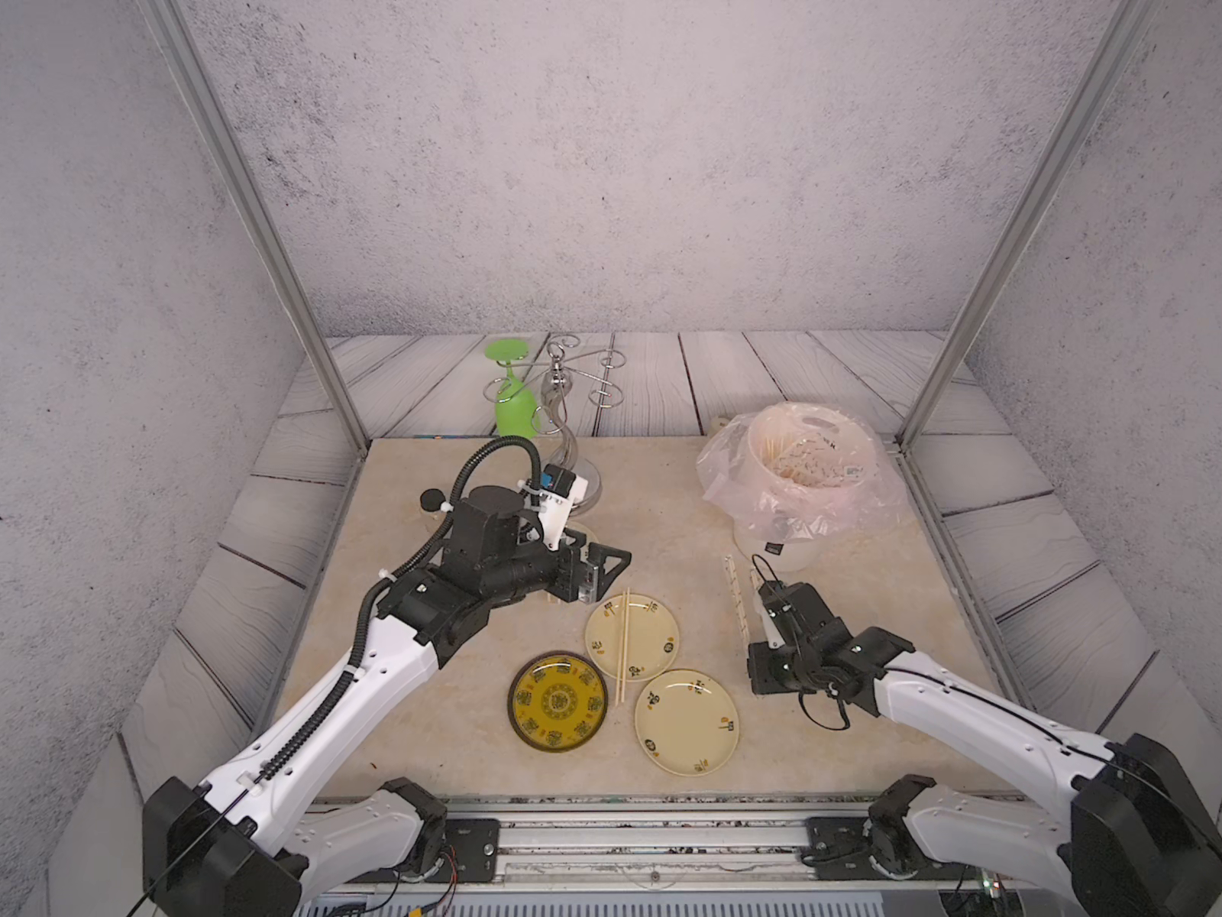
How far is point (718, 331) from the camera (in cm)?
107.8
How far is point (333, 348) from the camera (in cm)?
109.8
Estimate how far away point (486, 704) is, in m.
0.872
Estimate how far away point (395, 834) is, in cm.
60.4
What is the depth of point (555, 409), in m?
0.991
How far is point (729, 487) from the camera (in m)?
0.888
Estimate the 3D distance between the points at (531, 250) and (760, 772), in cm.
88.1
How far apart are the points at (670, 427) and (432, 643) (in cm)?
84.8
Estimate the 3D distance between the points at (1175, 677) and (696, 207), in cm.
88.2
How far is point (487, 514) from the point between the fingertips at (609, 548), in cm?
22.5
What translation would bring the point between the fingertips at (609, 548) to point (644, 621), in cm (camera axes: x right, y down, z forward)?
6.0, 14.4, 21.2
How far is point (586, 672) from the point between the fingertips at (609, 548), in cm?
26.9
